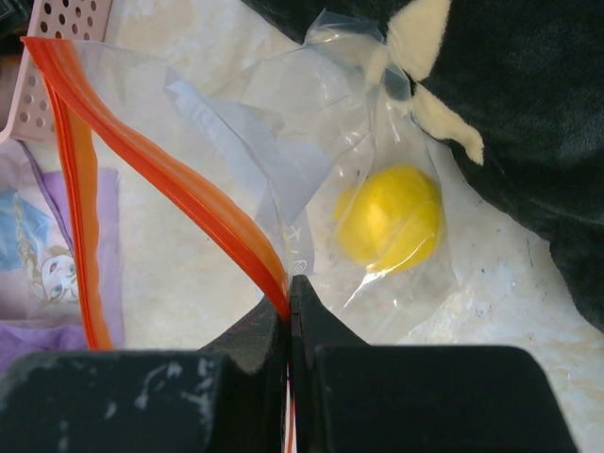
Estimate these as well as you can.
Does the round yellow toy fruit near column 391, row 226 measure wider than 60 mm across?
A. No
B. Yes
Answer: B
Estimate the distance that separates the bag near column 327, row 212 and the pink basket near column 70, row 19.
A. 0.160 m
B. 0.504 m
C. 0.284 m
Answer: C
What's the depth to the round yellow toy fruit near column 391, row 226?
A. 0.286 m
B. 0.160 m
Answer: A
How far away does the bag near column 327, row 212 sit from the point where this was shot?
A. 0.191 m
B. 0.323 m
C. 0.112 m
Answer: B
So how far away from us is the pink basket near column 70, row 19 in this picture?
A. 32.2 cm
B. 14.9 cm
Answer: A
